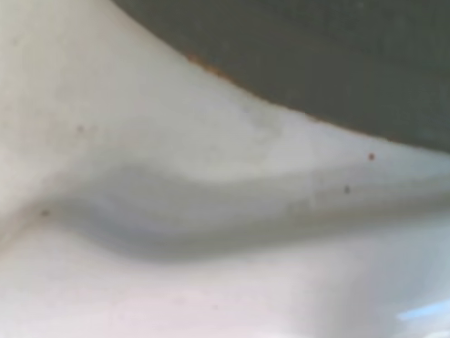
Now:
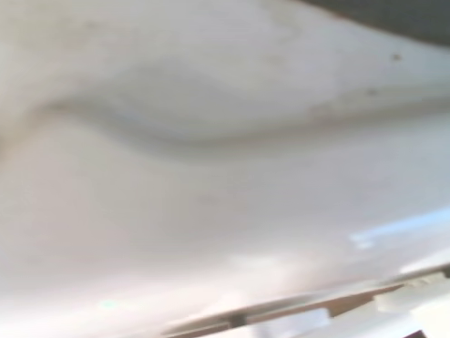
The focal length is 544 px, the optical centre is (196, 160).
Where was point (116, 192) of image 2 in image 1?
[98, 295]
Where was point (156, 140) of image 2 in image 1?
[138, 241]
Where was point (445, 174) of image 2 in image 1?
[416, 272]
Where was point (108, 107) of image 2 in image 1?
[95, 206]
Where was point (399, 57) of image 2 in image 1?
[373, 157]
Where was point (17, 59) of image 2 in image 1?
[10, 163]
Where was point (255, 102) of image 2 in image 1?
[235, 199]
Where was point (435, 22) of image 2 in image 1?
[408, 125]
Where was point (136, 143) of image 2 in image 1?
[119, 246]
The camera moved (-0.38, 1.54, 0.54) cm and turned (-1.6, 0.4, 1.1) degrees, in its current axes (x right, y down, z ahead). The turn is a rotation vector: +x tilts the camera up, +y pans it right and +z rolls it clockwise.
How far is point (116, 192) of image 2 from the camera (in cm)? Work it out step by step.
Match in image 1: (98, 295)
Lens distortion: small
Corrected for the turn = (98, 295) rotated by (1.6, -0.4, -1.1) degrees = (97, 281)
Shift in y = 281 - 192 = 89 px
Pixels from centre = 281 - 160 = 121 px
Depth = (focal length * move down - pixels from centre * move ahead) / shift = (544 * 1.54 - 121 * 0.54) / 89 = (837.76 - 65.34) / 89 = 772.42 / 89 = 8.7 cm
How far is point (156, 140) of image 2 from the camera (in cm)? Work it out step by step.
Match in image 1: (138, 241)
Lens distortion: small
Corrected for the turn = (138, 241) rotated by (1.6, -0.4, -1.1) degrees = (136, 227)
Shift in y = 227 - 140 = 87 px
Pixels from centre = 227 - 160 = 67 px
Depth = (focal length * move down - pixels from centre * move ahead) / shift = (544 * 1.54 - 67 * 0.54) / 87 = (837.76 - 36.18) / 87 = 801.58 / 87 = 9.2 cm
